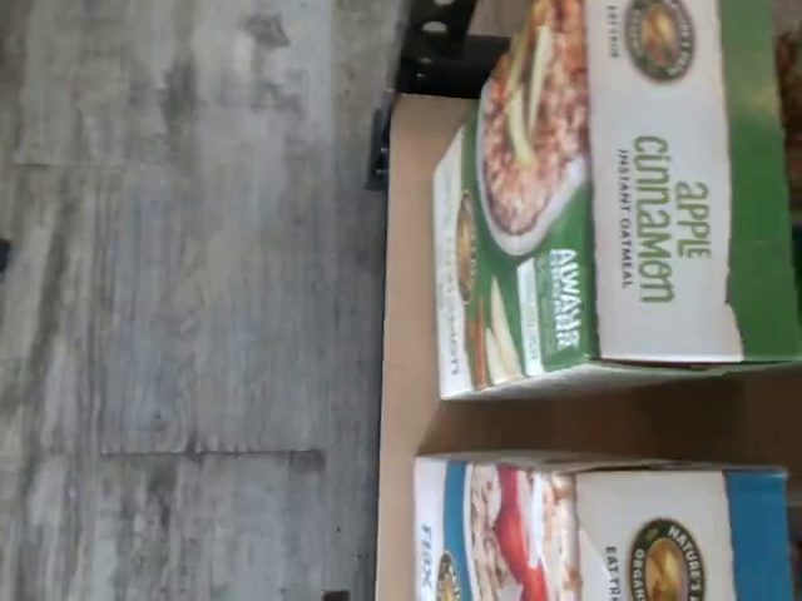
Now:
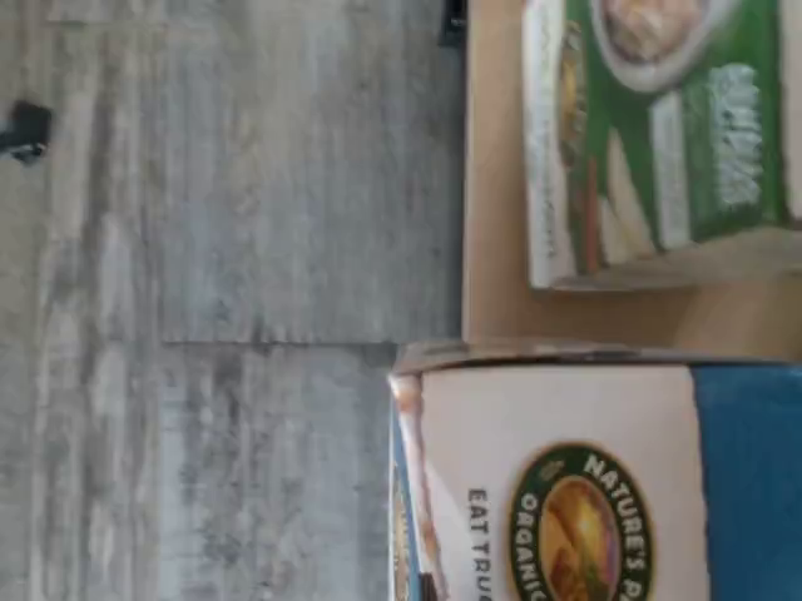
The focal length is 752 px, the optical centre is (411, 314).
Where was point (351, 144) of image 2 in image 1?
[285, 272]
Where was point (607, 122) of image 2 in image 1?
[490, 272]
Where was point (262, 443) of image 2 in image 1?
[191, 549]
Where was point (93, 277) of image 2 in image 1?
[38, 391]
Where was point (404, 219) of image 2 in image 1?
[332, 338]
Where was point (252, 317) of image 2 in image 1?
[188, 428]
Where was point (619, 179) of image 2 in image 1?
[499, 318]
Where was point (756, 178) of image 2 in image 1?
[577, 328]
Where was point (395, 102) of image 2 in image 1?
[325, 236]
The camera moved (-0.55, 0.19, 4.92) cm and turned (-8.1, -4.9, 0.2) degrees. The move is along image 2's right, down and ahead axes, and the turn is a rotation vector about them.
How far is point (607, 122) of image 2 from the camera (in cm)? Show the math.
Match in image 1: (490, 272)
Lens distortion: small
Without the rotation = (490, 272) rotated by (8.1, 4.9, -0.2) degrees = (558, 162)
Parallax in x = 558 − 607 = -49 px
Pixels from centre = 558 − 411 = 147 px
Depth = (focal length × move right − pixels from centre × move ahead) / parallax = (752 × (-0.55) − 147 × 4.92) / (-49) = (-413.6 − 723.24) / (-49) = -1136.84 / (-49) = 23.2 cm
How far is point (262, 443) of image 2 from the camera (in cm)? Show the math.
Match in image 1: (191, 549)
Lens distortion: small
Without the rotation = (191, 549) rotated by (8.1, 4.9, -0.2) degrees = (266, 434)
Parallax in y = 434 − 443 = -9 px, too small to triangulate
Depth by eye ≈ 42.0 cm
